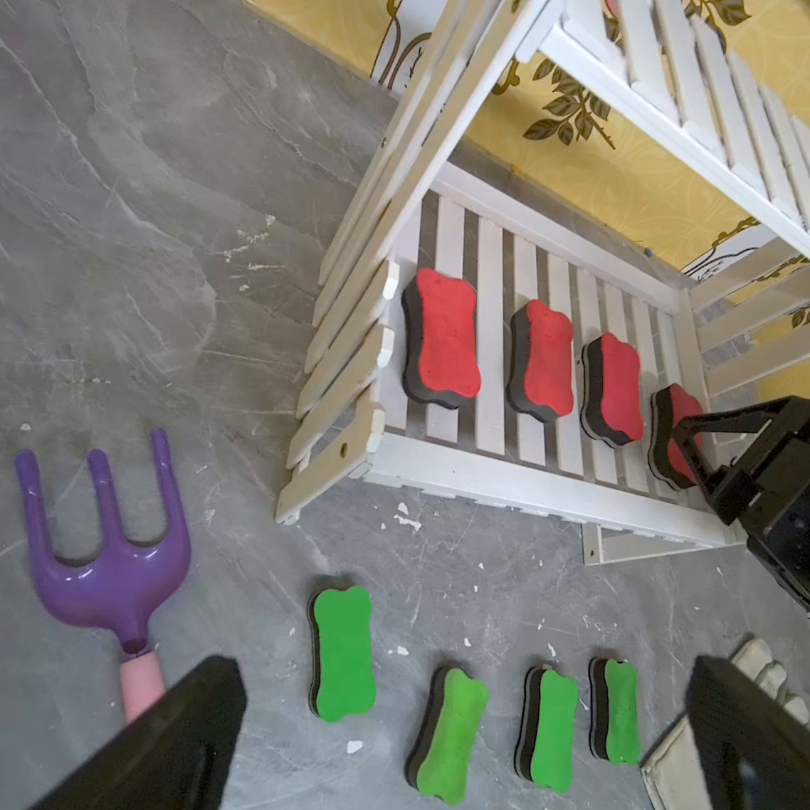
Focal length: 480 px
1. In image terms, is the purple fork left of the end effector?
yes
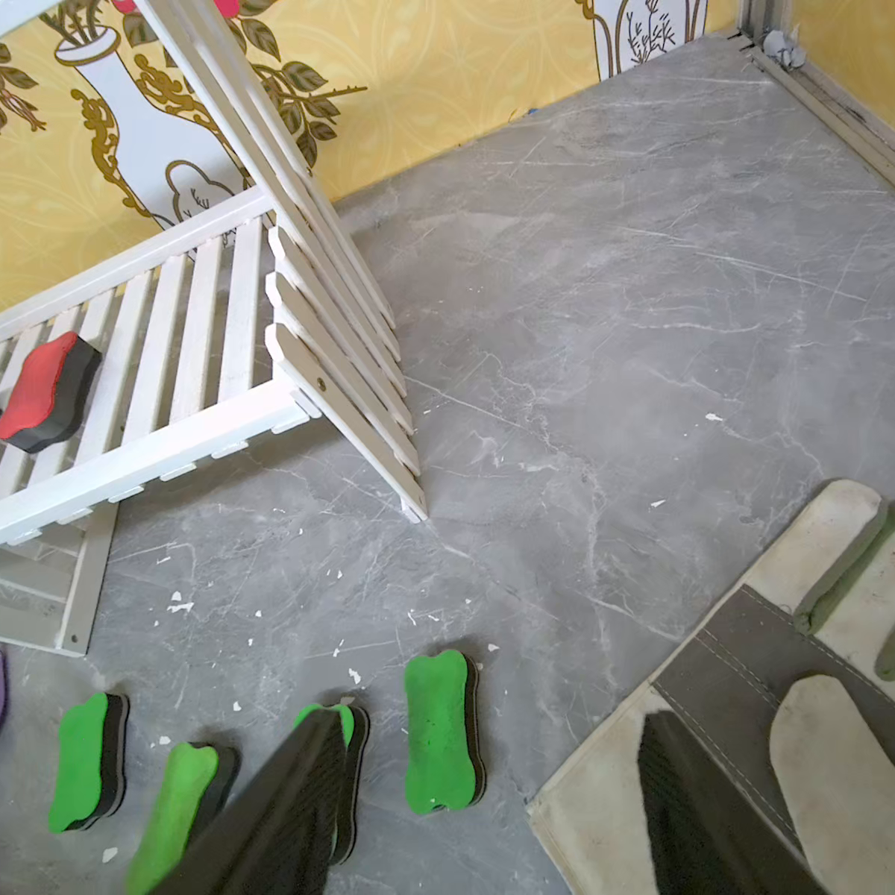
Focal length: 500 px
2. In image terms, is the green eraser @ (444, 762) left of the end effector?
yes
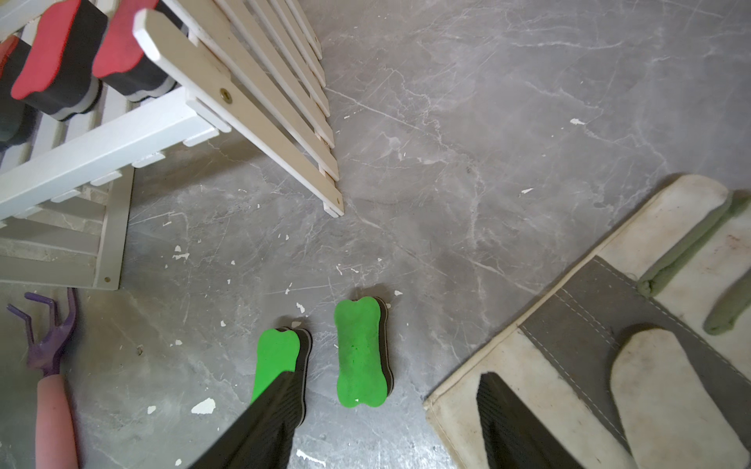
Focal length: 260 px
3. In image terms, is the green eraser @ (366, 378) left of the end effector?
yes
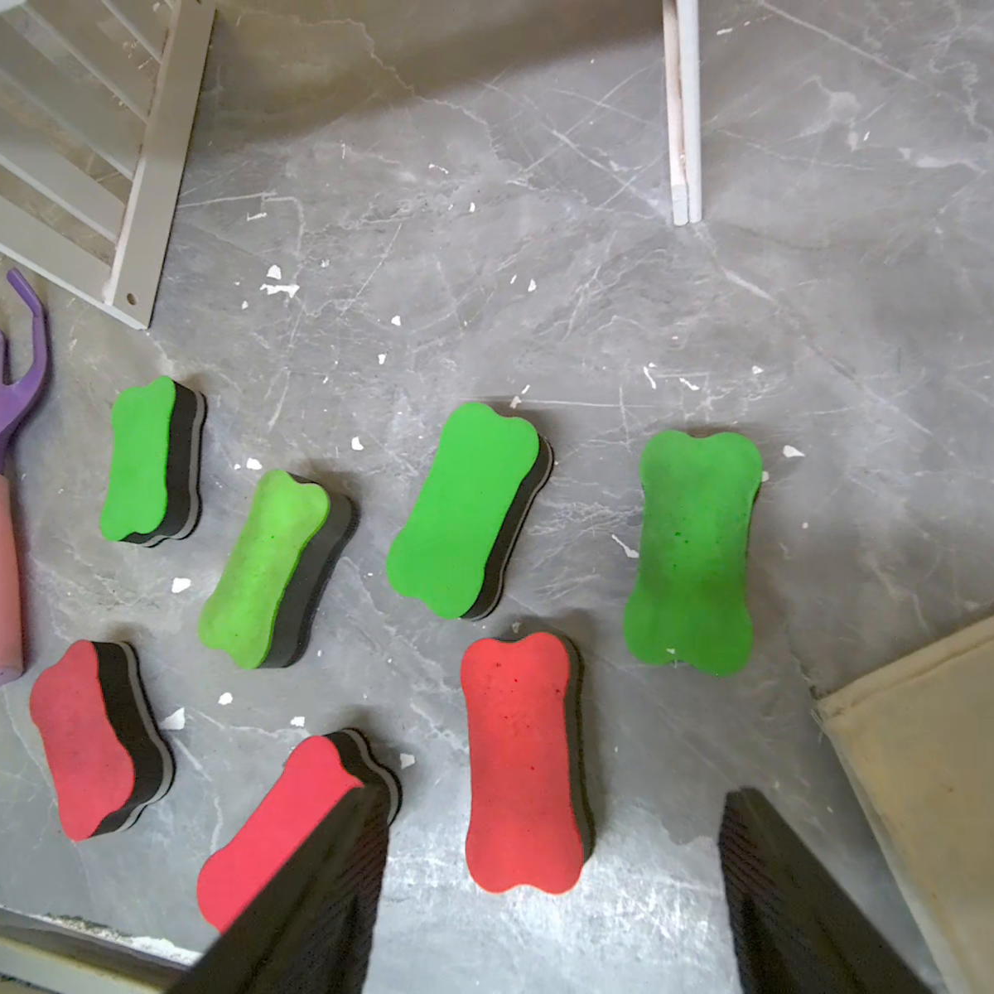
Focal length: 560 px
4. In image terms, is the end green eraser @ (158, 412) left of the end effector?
yes
